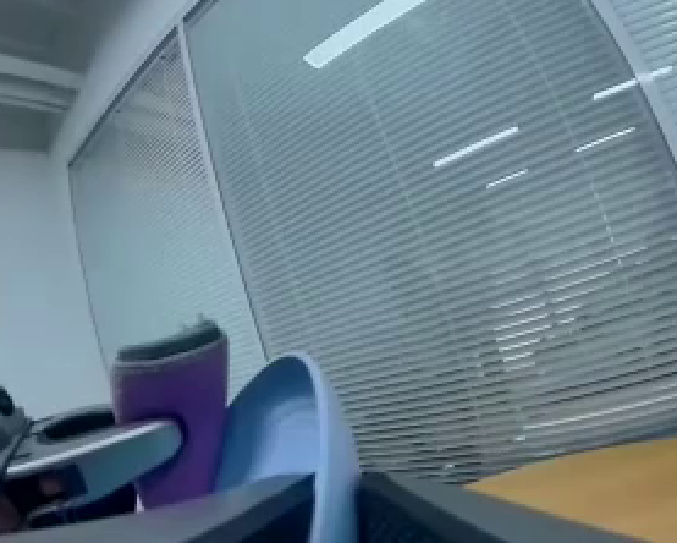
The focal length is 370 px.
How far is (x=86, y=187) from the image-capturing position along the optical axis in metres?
1.61

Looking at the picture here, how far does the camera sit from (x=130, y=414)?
0.20 m

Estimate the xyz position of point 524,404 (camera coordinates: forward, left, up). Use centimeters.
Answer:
(69.6, -39.3, -28.0)

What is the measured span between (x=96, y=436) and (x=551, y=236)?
0.76 m

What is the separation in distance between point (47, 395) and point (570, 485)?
2.05 meters

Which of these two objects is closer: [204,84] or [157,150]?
[204,84]

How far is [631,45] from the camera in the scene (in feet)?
1.77

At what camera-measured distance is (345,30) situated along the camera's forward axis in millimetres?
872

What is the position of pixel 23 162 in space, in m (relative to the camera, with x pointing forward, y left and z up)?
(1.769, 1.845, 0.658)

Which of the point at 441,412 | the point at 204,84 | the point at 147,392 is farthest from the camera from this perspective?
the point at 204,84

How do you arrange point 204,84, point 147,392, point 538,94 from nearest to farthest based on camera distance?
point 147,392
point 538,94
point 204,84

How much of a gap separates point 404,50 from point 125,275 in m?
1.32

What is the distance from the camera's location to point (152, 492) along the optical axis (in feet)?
0.65

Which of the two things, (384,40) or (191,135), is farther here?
(191,135)

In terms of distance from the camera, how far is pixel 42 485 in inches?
5.99

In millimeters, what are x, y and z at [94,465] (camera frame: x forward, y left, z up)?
(169, 137, -106)

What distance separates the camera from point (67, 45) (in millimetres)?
1787

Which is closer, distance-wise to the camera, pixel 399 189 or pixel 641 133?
pixel 641 133

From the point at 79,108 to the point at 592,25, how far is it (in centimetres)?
217.4

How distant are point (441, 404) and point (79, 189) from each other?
191.8 cm

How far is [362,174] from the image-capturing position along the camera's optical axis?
87.0 cm

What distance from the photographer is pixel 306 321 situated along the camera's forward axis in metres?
0.97

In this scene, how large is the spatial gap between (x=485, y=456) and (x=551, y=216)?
54.4 centimetres
